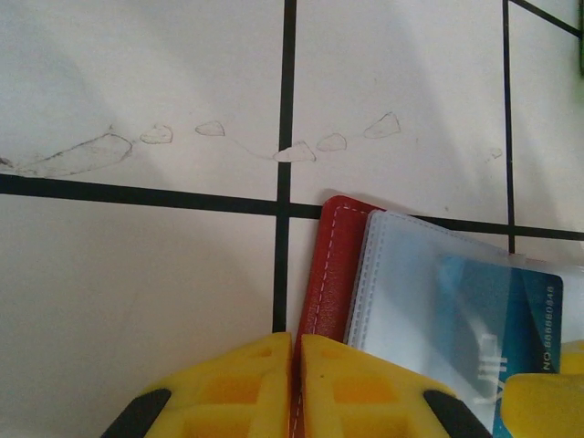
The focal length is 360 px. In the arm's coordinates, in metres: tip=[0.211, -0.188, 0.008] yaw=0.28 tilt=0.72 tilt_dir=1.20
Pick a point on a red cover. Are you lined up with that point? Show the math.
Red cover: pixel (343, 218)
Where the gripper would land if it went straight down: (291, 350)
Error right in the picture ≈ 0.013 m
Error up in the picture ≈ 0.035 m
Picture right, in the arm's axes = (cos(yaw), sin(yaw)) = (cos(0.28), sin(0.28)) = (0.961, 0.276)
Picture up, in the arm's axes = (-sin(yaw), cos(yaw)) = (-0.276, 0.961)
Move = error right * picture right + error up * picture up = 0.013 * (0.961, 0.276) + 0.035 * (-0.276, 0.961) = (0.003, 0.037) m
Target = tip + move = (0.211, -0.188) + (0.003, 0.037) = (0.214, -0.151) m
Length of the move = sqrt(0.003^2 + 0.037^2) = 0.037 m
Lined up (within 0.02 m)? 0.037 >= 0.02, so no
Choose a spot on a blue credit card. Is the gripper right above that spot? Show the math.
Blue credit card: pixel (497, 324)
Where the gripper would land if it went straight down: (291, 350)
Error right in the picture ≈ 0.063 m
Error up in the picture ≈ 0.004 m
Picture right, in the arm's axes = (cos(yaw), sin(yaw)) = (cos(0.28), sin(0.28)) = (0.961, 0.276)
Picture up, in the arm's axes = (-sin(yaw), cos(yaw)) = (-0.276, 0.961)
Move = error right * picture right + error up * picture up = 0.063 * (0.961, 0.276) + 0.004 * (-0.276, 0.961) = (0.059, 0.021) m
Target = tip + move = (0.211, -0.188) + (0.059, 0.021) = (0.270, -0.167) m
Length of the move = sqrt(0.059^2 + 0.021^2) = 0.063 m
Lined up (within 0.02 m)? 0.063 >= 0.02, so no
